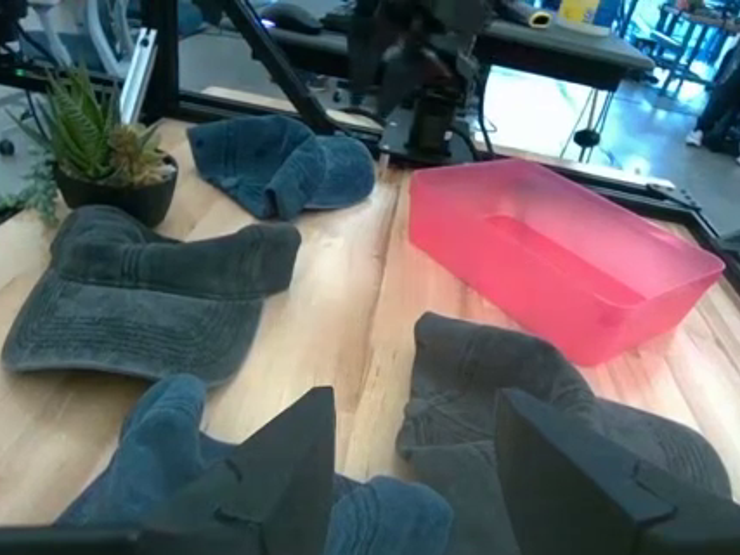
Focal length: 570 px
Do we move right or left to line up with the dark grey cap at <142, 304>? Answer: left
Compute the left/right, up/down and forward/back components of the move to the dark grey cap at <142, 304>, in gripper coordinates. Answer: 15.8 cm left / 6.6 cm down / 24.9 cm forward
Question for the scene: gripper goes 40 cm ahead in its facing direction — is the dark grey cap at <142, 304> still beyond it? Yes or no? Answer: No
